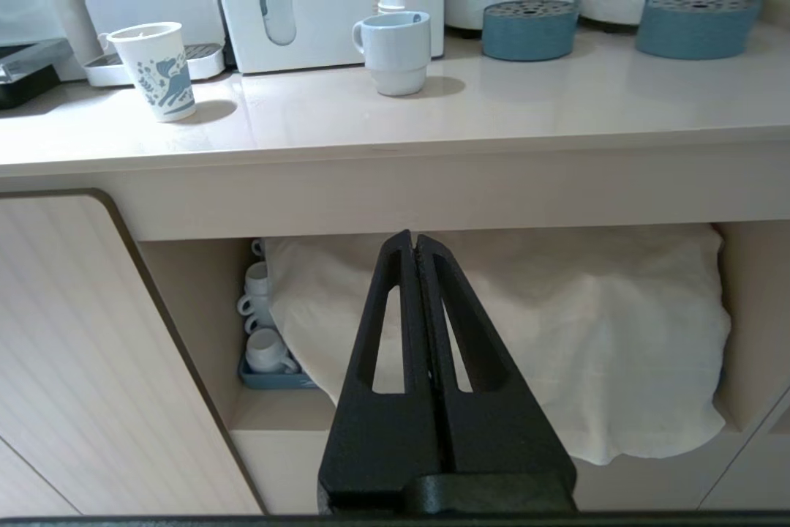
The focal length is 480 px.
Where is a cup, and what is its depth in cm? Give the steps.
Location: (390, 35)
Edges: (363, 55), (430, 52)
Size in pixels = √((430 − 363)² + (55 − 52)²) = 67 px
Actual size ≈ 7.2 cm
Distance from the camera = focal length × actual size ÷ size in pixels = 480 × 7.2 ÷ 67 = 51.6 cm
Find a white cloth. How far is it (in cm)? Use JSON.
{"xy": [597, 295], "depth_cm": 68.2}
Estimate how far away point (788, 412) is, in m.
0.73
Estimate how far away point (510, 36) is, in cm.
59.5
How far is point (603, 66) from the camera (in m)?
0.57
